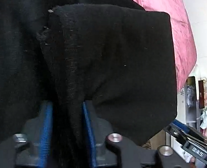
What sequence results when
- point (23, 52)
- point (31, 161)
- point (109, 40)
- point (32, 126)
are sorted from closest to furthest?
1. point (31, 161)
2. point (32, 126)
3. point (23, 52)
4. point (109, 40)

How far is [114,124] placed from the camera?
16.2 centimetres

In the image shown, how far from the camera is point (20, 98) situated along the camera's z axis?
109mm

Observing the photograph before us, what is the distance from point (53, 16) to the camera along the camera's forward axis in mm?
105

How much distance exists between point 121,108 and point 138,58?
0.055m

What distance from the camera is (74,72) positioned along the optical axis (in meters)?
0.114

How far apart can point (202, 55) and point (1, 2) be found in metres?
1.938

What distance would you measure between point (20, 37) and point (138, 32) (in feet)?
0.391

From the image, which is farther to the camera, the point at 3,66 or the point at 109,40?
the point at 109,40

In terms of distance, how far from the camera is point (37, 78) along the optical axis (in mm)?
119

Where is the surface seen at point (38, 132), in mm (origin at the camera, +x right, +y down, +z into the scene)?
(-33, 27, 85)

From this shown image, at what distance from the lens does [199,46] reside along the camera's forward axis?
1.625 meters

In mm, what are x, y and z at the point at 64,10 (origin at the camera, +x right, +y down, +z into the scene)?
(-25, -49, 106)

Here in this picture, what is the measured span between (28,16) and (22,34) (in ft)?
0.048

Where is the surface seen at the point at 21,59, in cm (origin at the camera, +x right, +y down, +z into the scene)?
(-5.6, -1.6, 10.9)

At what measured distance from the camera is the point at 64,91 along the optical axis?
114 mm

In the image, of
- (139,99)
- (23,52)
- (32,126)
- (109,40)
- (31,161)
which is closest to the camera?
(31,161)

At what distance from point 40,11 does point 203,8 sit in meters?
1.916

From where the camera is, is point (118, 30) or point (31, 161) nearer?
point (31, 161)

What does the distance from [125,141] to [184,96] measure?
1.808 meters

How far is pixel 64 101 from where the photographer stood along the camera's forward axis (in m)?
0.115

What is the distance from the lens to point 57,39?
0.107 m

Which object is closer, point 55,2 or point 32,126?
point 32,126
